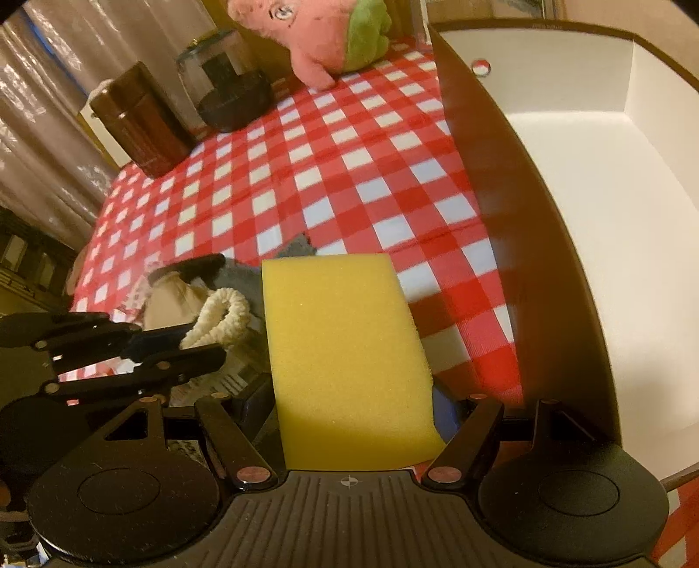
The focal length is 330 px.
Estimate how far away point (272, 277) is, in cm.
14.5
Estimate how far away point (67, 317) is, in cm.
14.0
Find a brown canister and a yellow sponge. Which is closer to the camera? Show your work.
Brown canister: at (132, 109), depth ≈ 35.1 cm
Yellow sponge: at (350, 371), depth ≈ 12.3 cm
Compare the depths: 12.3 < 35.1
Closer to the camera: yellow sponge
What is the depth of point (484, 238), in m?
0.228
